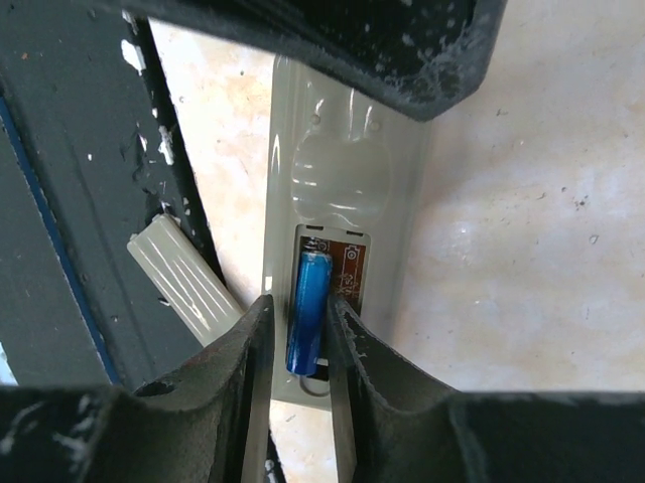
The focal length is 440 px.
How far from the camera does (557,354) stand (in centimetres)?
16.1

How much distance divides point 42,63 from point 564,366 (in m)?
0.22

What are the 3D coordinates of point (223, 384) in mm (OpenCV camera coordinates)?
(-17, 25, 74)

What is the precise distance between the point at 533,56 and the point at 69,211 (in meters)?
0.18

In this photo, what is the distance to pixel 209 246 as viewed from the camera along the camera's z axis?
17.1 cm

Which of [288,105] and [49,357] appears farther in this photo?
[49,357]

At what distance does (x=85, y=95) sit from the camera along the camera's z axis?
0.512 feet

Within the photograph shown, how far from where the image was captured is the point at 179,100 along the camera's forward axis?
15.3 cm

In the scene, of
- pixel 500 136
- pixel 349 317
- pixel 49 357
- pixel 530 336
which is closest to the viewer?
pixel 349 317

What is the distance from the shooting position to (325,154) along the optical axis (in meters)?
0.13

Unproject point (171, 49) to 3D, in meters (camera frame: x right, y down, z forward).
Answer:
(-0.052, -0.066, 0.148)

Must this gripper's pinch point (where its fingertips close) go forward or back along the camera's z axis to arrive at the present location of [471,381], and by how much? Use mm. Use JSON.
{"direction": "forward", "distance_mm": 23}

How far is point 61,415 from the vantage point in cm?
3.2

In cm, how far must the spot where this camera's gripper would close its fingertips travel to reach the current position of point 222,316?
4.0

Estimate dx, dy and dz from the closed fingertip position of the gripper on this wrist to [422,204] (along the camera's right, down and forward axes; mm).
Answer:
(42, -34, 2)

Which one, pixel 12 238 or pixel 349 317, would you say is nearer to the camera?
pixel 349 317

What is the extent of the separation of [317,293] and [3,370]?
6.89 inches

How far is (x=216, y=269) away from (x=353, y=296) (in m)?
0.06

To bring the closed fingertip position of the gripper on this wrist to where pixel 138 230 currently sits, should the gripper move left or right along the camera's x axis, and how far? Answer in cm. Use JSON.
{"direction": "left", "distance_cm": 6.6}

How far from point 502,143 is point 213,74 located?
9.8 centimetres

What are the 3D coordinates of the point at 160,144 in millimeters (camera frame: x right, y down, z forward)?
(-59, -36, 158)

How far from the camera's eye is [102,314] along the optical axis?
18.9cm

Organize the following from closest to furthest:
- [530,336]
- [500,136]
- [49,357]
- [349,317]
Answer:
[349,317] < [500,136] < [530,336] < [49,357]

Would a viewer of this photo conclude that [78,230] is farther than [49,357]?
No

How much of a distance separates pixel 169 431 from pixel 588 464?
1.43 inches

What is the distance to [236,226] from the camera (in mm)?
166

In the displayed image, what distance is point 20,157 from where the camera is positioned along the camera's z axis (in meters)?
0.17
